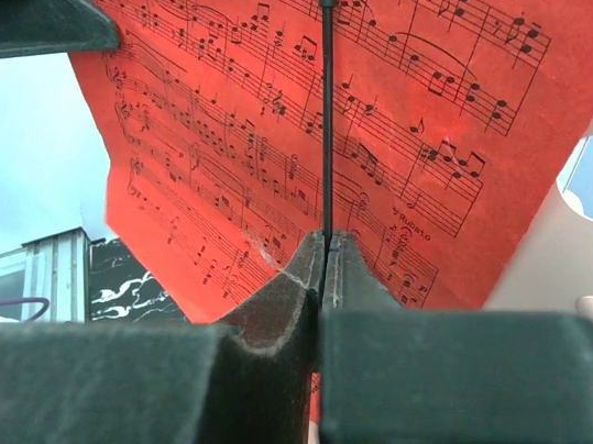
Give me the range from the camera to the sheet near (497,9).
103 mm
Is the sheet near (497,9) found on the right side of the jaws from the camera's view?
yes
